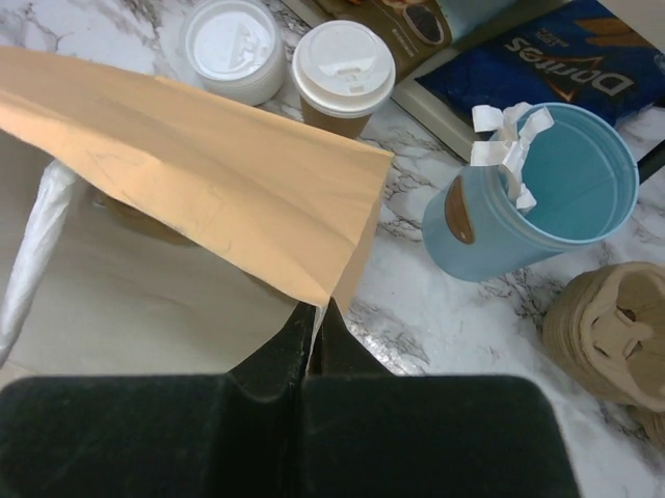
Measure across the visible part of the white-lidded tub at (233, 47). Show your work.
Real span ≈ 9.8 cm
Edge pixels: (183, 52), (285, 52)
Span in pixels = 285 - 183 = 102 px
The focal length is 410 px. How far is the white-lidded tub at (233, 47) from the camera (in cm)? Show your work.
Distance = focal length · real span / span in pixels = 410 · 9.8 / 102 = 39.4 cm
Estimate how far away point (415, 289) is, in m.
0.405
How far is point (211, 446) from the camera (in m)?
0.034
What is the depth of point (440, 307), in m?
0.404
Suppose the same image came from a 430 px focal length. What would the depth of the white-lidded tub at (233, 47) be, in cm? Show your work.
Distance = focal length · real span / span in pixels = 430 · 9.8 / 102 = 41.3 cm
